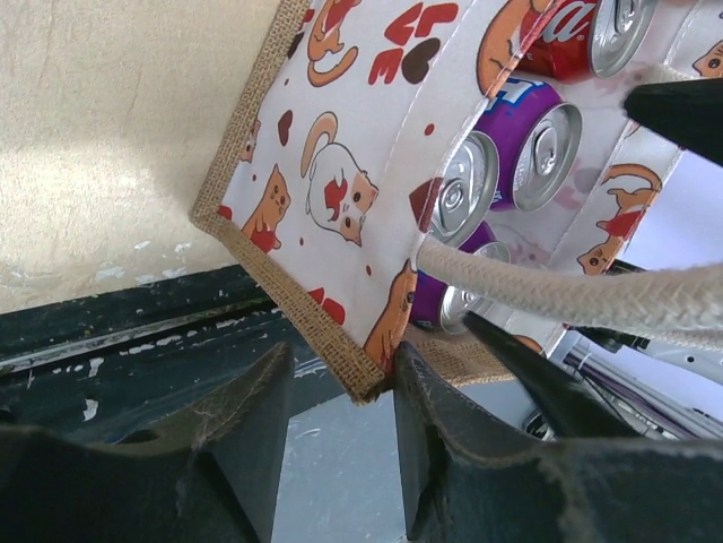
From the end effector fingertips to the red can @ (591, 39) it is 16.7 centimetres.
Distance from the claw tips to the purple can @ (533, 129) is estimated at 12.8 centimetres.
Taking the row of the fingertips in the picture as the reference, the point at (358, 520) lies below it.
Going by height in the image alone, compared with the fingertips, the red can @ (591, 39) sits higher.
